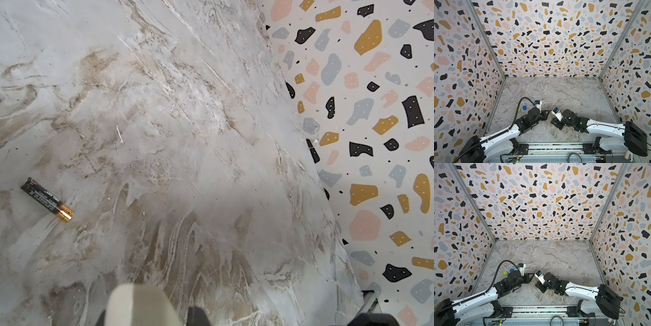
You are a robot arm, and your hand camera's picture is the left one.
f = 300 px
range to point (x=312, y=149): 75.3 cm
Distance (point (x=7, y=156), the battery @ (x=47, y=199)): 4.3 cm
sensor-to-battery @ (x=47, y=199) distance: 20.3 cm
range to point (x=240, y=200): 42.3 cm
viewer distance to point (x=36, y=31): 24.4 cm
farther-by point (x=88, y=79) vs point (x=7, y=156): 8.1 cm
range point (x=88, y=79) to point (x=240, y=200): 24.6 cm
